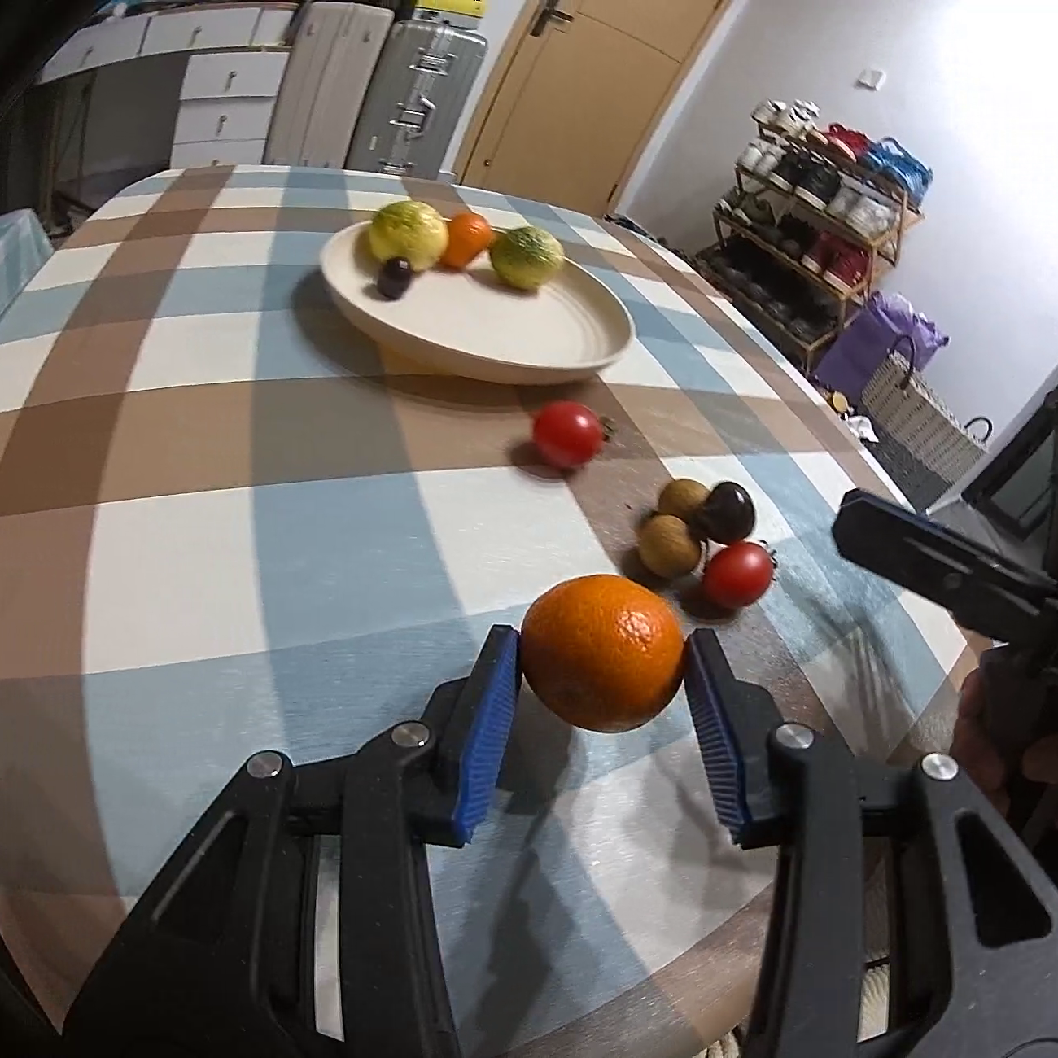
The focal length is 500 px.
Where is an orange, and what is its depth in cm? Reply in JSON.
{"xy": [599, 640], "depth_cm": 11.4}
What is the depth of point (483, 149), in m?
1.815
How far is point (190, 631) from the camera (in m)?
0.108
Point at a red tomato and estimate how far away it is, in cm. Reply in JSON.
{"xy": [739, 574], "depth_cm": 19.4}
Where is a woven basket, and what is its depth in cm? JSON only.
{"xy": [898, 398], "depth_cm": 100.1}
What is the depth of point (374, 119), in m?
1.127
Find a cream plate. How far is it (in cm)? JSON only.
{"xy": [468, 325], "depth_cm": 27.2}
